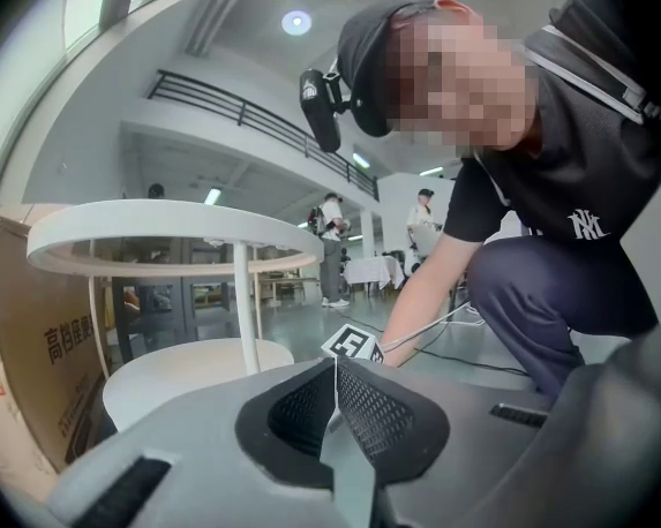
**Question:** does the camera sit more than 0.087 m from the leg at pixel (241, 312)
Return JSON.
**Answer:** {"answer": true}

